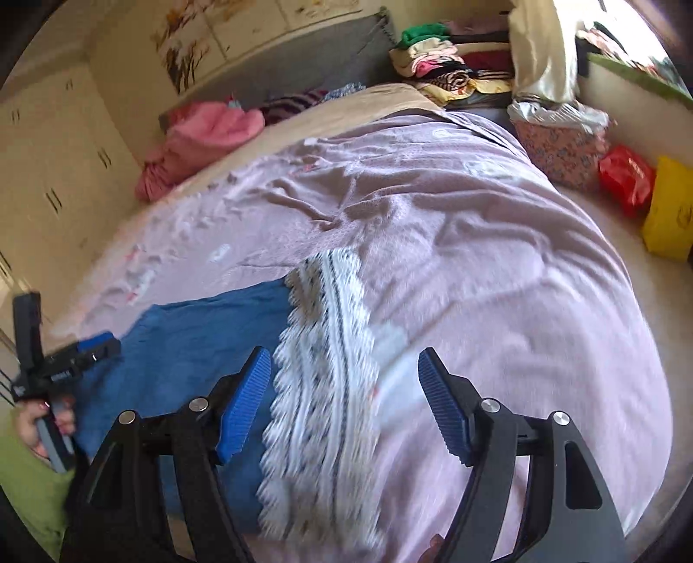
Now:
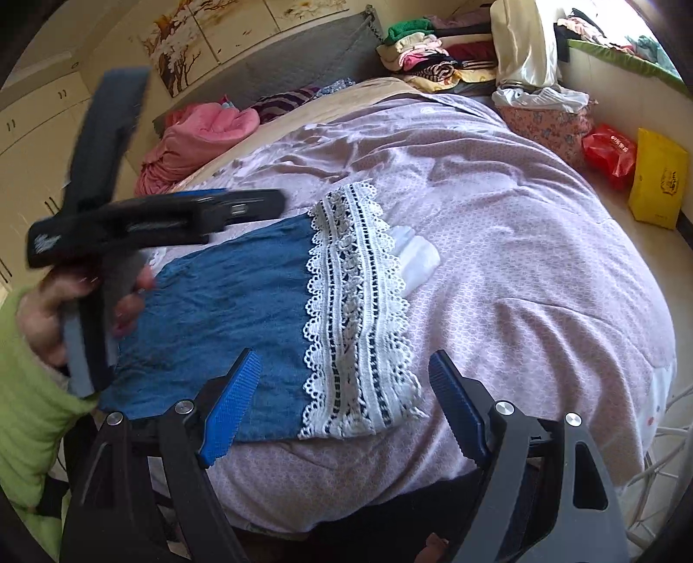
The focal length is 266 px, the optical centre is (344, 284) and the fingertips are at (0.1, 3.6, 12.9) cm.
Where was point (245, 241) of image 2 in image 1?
[219, 305]
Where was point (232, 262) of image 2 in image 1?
[206, 329]
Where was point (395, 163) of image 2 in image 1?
[395, 219]
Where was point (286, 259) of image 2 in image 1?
[259, 338]
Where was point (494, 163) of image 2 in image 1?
[518, 229]
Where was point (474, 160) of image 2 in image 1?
[494, 223]
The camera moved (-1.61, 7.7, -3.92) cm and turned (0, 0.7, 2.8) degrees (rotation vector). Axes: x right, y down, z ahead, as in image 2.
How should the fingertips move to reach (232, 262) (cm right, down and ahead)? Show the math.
Match in image 1: (206, 329)
Lens distortion: too large to triangulate
Estimated depth ≈ 25.8 cm
Right of the camera ≈ -11.6 cm
Down from the camera ≈ -2.3 cm
Offset = (right, down, depth) - fingertips = (-11.6, -2.3, 25.8) - (0.1, 3.6, 12.9) = (-11.7, -5.9, 12.9) cm
Is that point where the fingertips would close? no
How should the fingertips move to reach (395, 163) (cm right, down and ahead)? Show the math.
Match in image 1: (395, 219)
Lens distortion: too large to triangulate
Estimated depth ≈ 28.1 cm
Right of the camera ≈ 5.9 cm
Down from the camera ≈ -14.0 cm
Offset = (right, down, depth) - fingertips = (5.9, -14.0, 28.1) - (0.1, 3.6, 12.9) = (5.8, -17.6, 15.2) cm
Is that point where the fingertips would close? no
